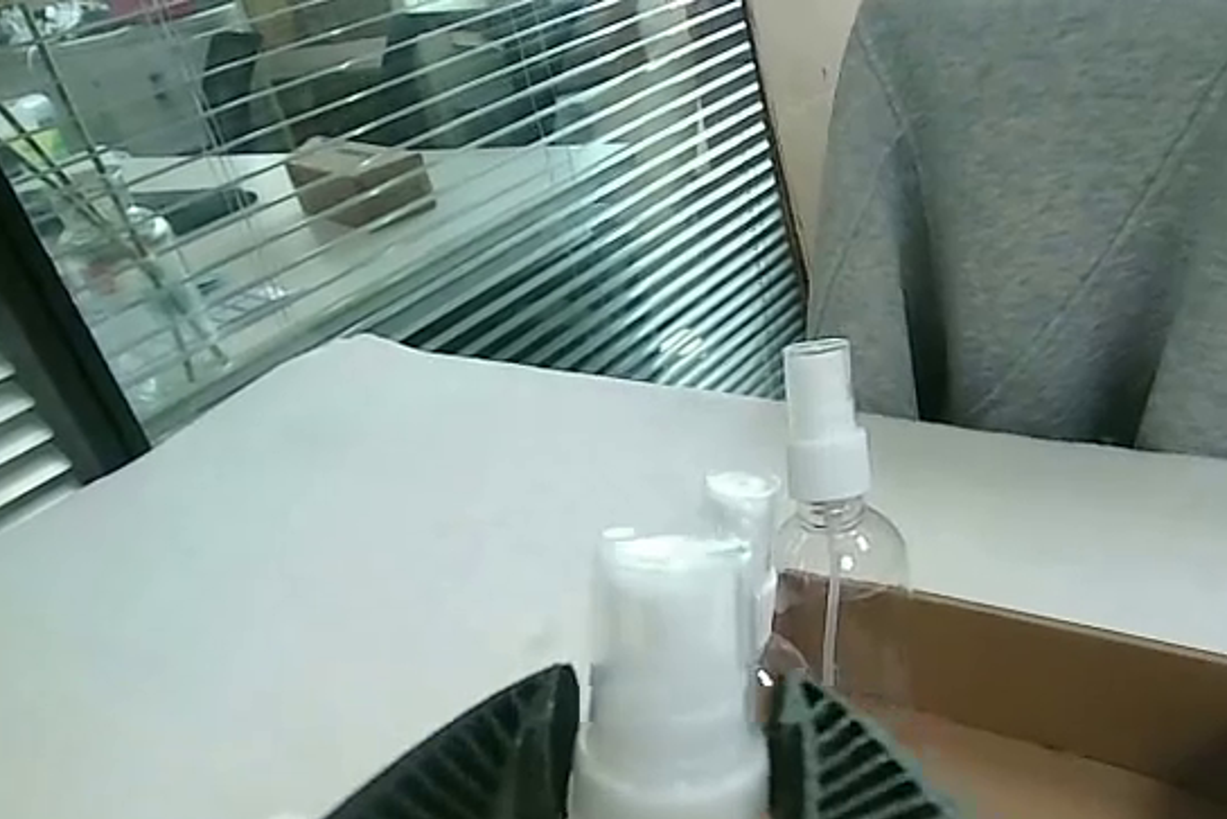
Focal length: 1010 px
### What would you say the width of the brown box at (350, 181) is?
6.4 centimetres

